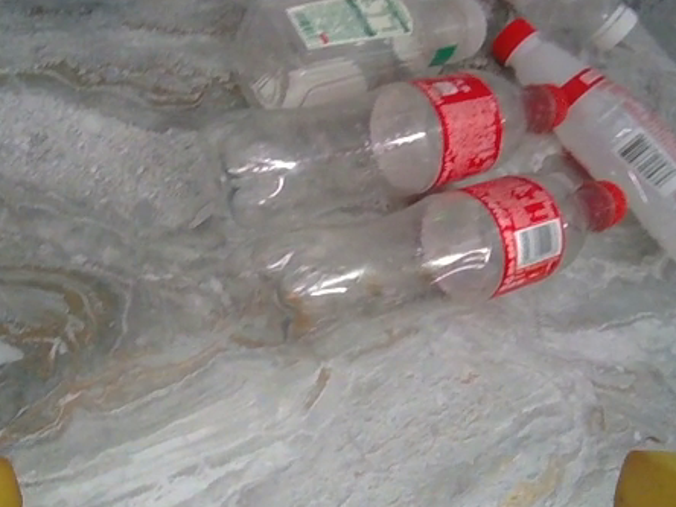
Question: Looking at this photo, is pixel (177,239) or pixel (512,113) farther from where the picture was taken?
(A) pixel (512,113)
(B) pixel (177,239)
Answer: A

Question: How far back from the lens is pixel (352,416)?
(A) 296 mm
(B) 147 mm
Answer: A

Question: In this photo, does pixel (608,459) lie less than 740 mm from the point the shot was taken from?
(A) Yes
(B) No
Answer: A

Question: What's the range from the camera to pixel (317,402)?
(A) 292 mm
(B) 418 mm
Answer: A

Question: As seen in the photo, which lies farther from the camera: pixel (317,60) or pixel (608,405)?
(A) pixel (608,405)
(B) pixel (317,60)
Answer: A

